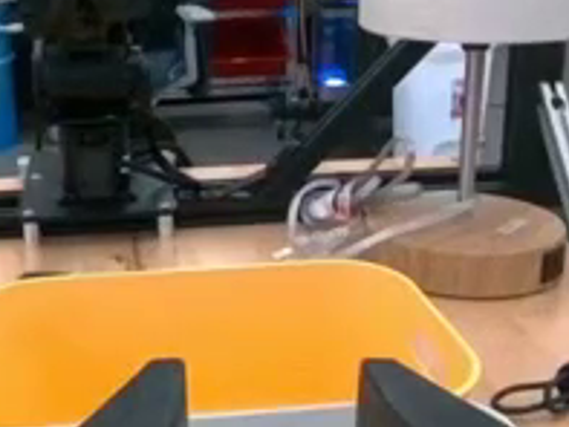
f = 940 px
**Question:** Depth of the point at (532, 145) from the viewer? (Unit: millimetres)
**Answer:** ~799 mm.

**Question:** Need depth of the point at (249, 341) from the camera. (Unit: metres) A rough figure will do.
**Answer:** ~0.46 m.

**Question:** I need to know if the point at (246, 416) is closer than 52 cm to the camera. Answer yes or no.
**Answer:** Yes.

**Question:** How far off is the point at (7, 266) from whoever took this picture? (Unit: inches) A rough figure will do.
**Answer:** ~27 in.

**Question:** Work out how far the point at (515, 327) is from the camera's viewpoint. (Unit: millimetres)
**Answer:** ~602 mm.

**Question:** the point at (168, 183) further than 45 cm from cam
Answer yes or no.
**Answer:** Yes.

